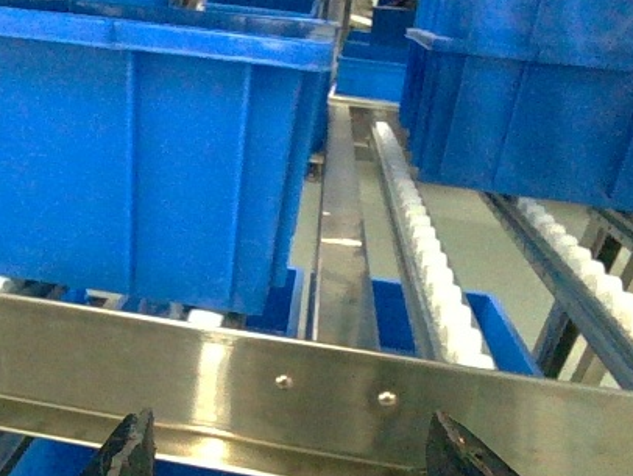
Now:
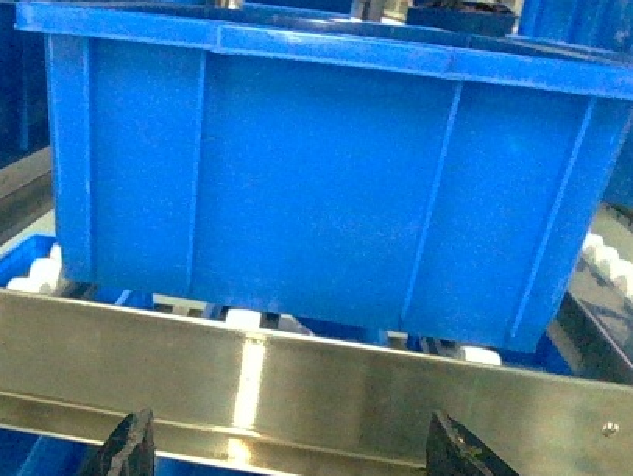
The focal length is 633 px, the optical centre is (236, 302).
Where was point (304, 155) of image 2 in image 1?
[12, 126]
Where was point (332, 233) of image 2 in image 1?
[52, 200]
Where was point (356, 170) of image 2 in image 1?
[60, 140]
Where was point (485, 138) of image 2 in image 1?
[165, 107]
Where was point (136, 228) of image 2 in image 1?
out of view
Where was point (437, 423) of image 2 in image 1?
on the gripper
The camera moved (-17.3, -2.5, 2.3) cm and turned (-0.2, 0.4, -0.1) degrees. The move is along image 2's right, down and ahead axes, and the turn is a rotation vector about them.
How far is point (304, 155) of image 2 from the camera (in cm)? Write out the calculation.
Same point in image 1: (12, 126)
Lens distortion: small
With the camera's turn undone = (12, 126) rotated by (0.2, -0.4, 0.1) degrees = (7, 123)
Disparity in x = 7 - 304 = -297 px
Pixels from centre = 7 - 236 = -229 px
Depth = (focal length · move right - pixels from centre · move ahead) / disparity = (633 · (-17.3) - (-229) · 2.3) / (-297) = (-10950.9 - (-526.7)) / (-297) = -10424.2 / (-297) = 35.1 cm
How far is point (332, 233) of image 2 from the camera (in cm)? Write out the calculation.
Same point in image 1: (52, 200)
Lens distortion: small
With the camera's turn undone = (52, 200) rotated by (0.2, -0.4, 0.1) degrees = (47, 197)
Disparity in x = 47 - 332 = -285 px
Pixels from centre = 47 - 236 = -189 px
Depth = (focal length · move right - pixels from centre · move ahead) / disparity = (633 · (-17.3) - (-189) · 2.3) / (-285) = (-10950.9 - (-434.7)) / (-285) = -10516.2 / (-285) = 36.9 cm
